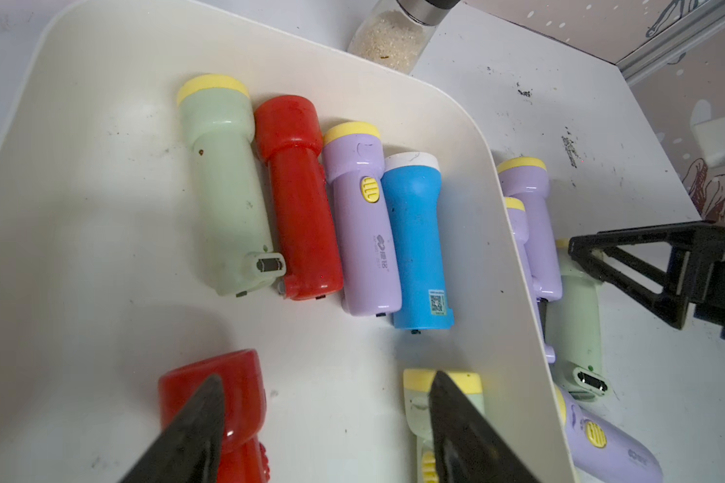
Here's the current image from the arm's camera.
end effector lateral offset to the red flashlight seen at (289, 141) (cm) ... 2 to the left
end effector to the red flashlight seen at (289, 141) axial (cm) ... 14
